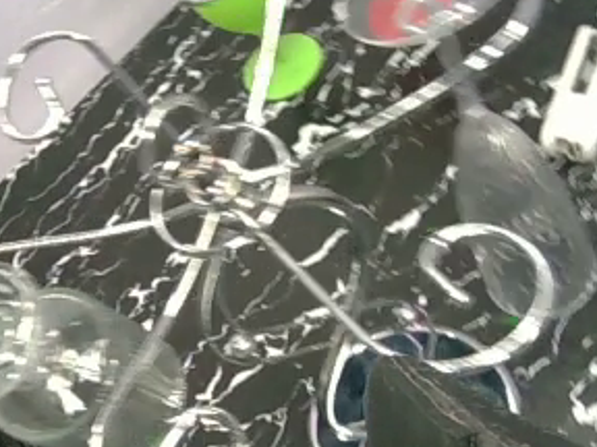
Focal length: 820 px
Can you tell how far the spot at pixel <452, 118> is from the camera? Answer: Around 0.681 m.
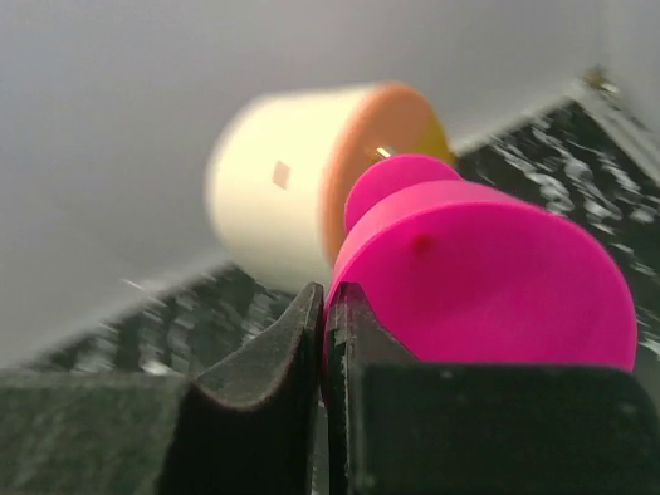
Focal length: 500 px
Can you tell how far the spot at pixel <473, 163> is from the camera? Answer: Around 0.679 m.
